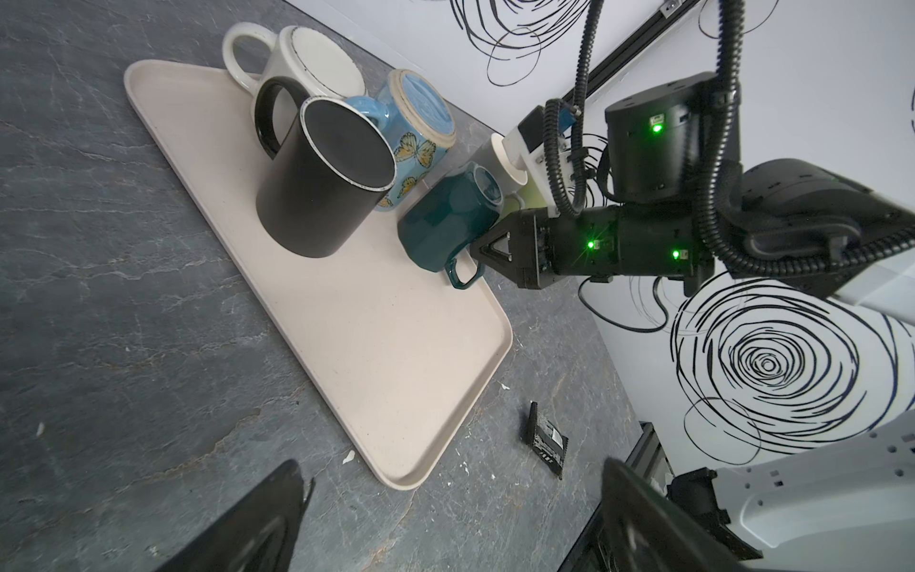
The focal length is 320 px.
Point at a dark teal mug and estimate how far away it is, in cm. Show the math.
Pixel: (448, 218)
Edges: (425, 269), (483, 166)
Size in the image = √((483 - 425)² + (269 - 166)²) = 118 px
True size ≈ 12.8 cm
Depth = focal length × true size / size in the image = 320 × 12.8 / 118 = 34.7 cm
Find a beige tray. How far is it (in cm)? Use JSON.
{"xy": [371, 347], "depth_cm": 29.7}
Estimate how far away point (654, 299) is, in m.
0.694
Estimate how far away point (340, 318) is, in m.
0.286
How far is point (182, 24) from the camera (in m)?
0.297
